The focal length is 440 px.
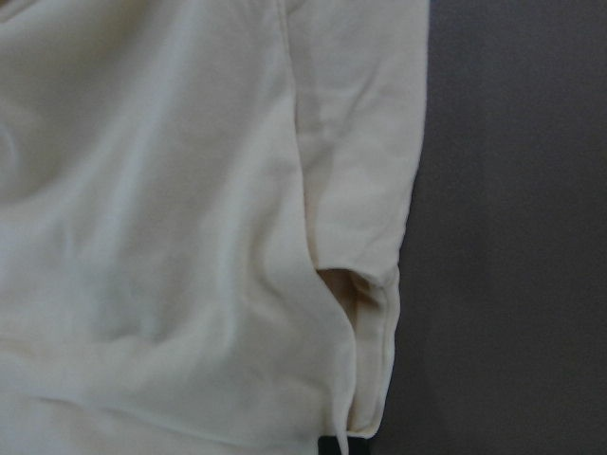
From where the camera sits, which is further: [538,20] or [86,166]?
[86,166]

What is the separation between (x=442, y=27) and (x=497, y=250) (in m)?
0.079

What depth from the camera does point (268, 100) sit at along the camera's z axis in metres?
0.158

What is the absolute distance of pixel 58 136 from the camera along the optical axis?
6.71 inches

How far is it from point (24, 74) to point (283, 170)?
0.356ft

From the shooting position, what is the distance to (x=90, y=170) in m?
0.167

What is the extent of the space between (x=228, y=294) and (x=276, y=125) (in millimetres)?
62

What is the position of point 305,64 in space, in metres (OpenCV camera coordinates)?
(0.000, -0.058, 0.157)

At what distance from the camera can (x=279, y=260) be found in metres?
0.149

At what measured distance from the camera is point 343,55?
0.509 ft

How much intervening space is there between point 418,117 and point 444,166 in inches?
0.75

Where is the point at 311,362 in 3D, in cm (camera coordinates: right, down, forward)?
(0.2, 4.7, 15.1)

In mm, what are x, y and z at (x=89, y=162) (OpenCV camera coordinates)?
(-82, -24, 168)

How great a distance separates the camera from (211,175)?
6.31 inches

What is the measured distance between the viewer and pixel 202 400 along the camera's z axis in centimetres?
15.2

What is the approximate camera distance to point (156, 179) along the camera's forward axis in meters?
0.160

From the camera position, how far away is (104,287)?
0.164 meters

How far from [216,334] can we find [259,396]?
0.026m

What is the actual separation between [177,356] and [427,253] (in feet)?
0.309
